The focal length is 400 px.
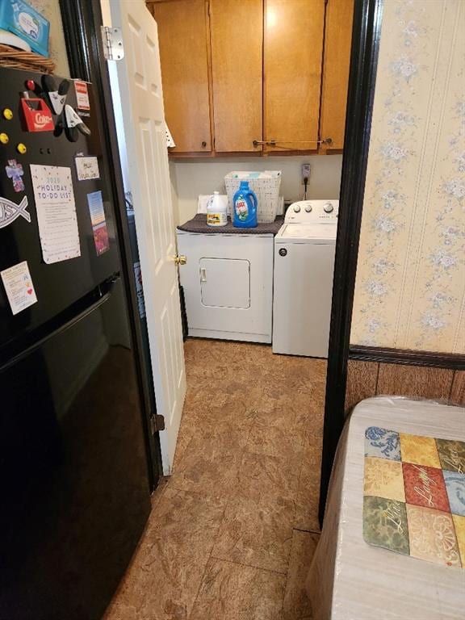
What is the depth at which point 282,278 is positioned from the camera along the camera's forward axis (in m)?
2.74

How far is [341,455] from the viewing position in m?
1.13

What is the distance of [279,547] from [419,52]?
1694mm

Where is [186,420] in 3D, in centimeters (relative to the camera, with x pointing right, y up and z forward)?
(-27, -63, 231)

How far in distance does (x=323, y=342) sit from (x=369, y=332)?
163cm

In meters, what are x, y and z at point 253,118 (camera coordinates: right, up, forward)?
(0.15, 1.34, 2.81)

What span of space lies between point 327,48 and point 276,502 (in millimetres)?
2681

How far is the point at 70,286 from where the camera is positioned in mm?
1033

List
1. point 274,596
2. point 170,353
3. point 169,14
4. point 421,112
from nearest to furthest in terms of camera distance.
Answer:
point 421,112
point 274,596
point 170,353
point 169,14

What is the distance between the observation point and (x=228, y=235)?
284 cm

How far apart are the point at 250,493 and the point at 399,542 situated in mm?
1109

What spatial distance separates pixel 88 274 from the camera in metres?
1.12

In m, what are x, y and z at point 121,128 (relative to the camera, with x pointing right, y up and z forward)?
(-0.46, 0.75, 1.65)

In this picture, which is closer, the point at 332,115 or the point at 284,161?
the point at 332,115

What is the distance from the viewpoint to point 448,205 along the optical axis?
3.52 ft

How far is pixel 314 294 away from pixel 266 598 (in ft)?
5.86

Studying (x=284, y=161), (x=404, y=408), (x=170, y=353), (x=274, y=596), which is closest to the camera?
(x=404, y=408)

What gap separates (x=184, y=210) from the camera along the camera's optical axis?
11.7ft

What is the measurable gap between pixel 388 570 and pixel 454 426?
50 cm

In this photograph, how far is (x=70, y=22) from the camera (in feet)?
3.79

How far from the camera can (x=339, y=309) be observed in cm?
124

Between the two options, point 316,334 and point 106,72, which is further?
point 316,334

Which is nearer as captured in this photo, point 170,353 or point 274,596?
point 274,596
